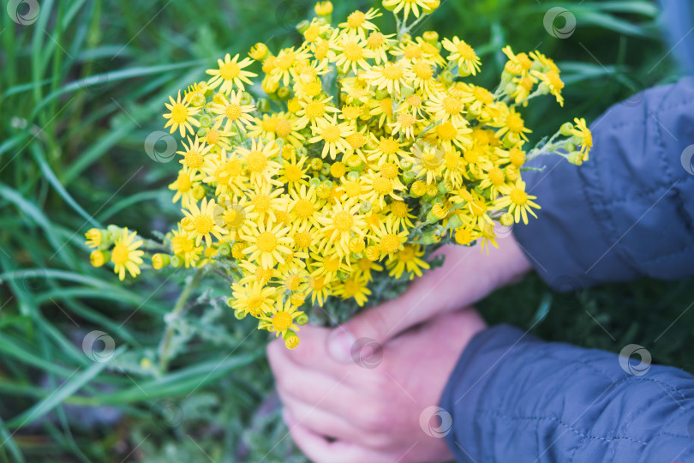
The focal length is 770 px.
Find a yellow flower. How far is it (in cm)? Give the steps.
Pixel: (343, 225)
Endpoints: (336, 251), (350, 200)
Span in the image = √((350 − 336)² + (251 − 200)²) = 53 px
Real span ≈ 2.7 cm
Depth = focal length × real span ÷ span in the image = 770 × 2.7 ÷ 53 = 39.2 cm
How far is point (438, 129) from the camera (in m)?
0.40
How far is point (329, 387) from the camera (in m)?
0.51
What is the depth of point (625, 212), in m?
0.49
